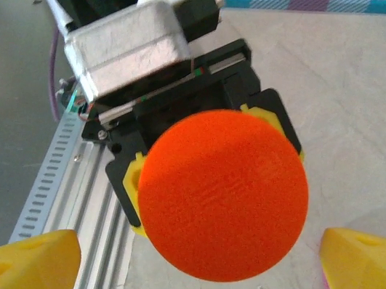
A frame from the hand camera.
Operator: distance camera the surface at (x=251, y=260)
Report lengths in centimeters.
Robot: ~8.3 centimeters
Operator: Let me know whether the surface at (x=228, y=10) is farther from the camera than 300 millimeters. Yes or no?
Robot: yes
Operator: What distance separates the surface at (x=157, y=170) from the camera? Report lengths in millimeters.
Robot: ~81 millimeters
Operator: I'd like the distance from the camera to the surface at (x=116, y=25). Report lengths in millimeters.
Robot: ~96 millimeters
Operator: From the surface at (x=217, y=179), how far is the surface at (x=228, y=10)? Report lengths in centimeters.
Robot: ~59.2 centimeters
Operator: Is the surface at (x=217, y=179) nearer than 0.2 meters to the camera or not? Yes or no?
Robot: yes
